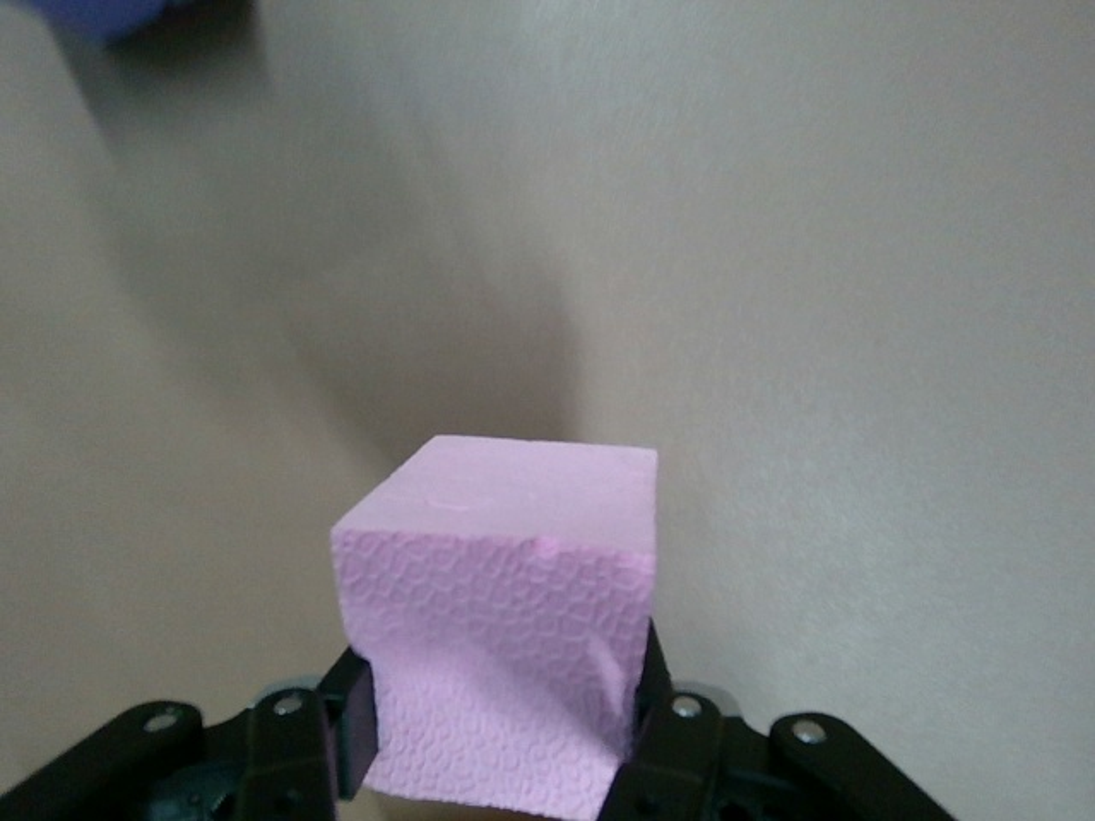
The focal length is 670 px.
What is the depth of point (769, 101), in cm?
20.5
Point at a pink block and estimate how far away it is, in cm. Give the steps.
Location: (497, 565)
Opposite edges: (342, 616), (646, 636)
Apparent size = sqrt((646 - 342)^2 + (636 - 616)^2) = 305 px
True size ≈ 5.7 cm
Depth = focal length * true size / apparent size = 670 * 5.7 / 305 = 12.5 cm
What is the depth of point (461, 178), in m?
0.22
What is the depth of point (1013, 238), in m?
0.21
